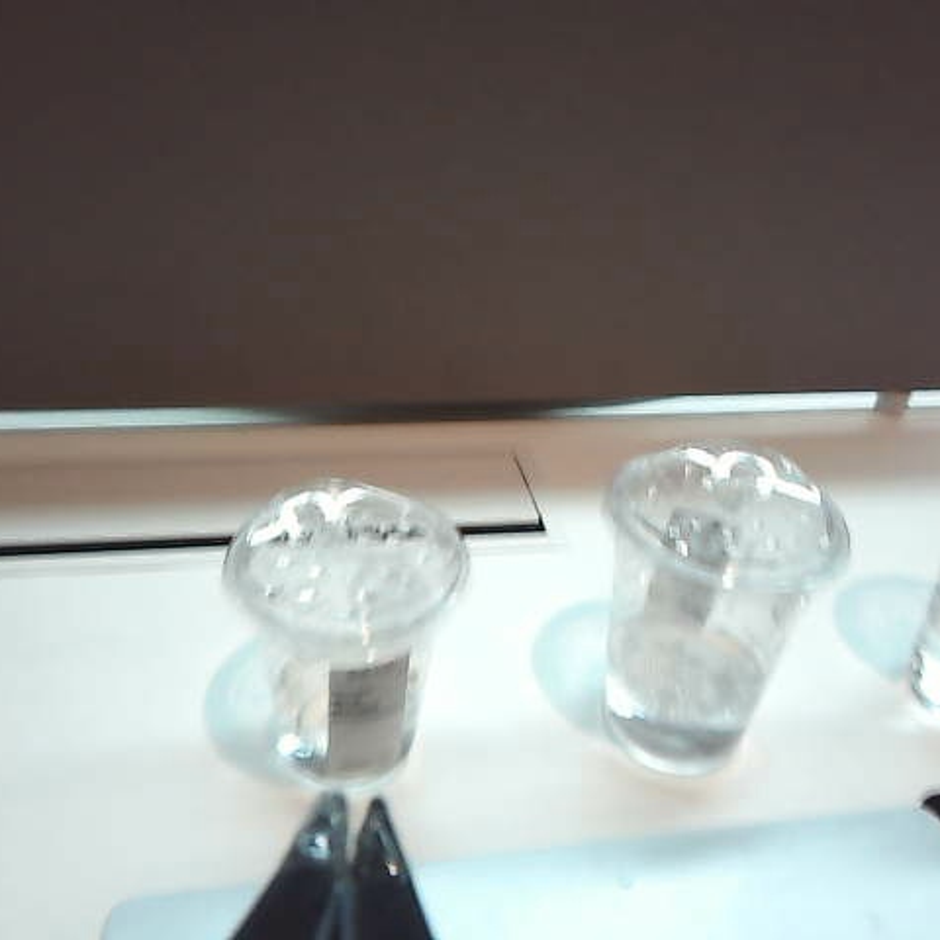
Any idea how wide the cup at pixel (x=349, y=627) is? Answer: approx. 0.076 m
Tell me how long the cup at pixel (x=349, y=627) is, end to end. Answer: approx. 0.132 m
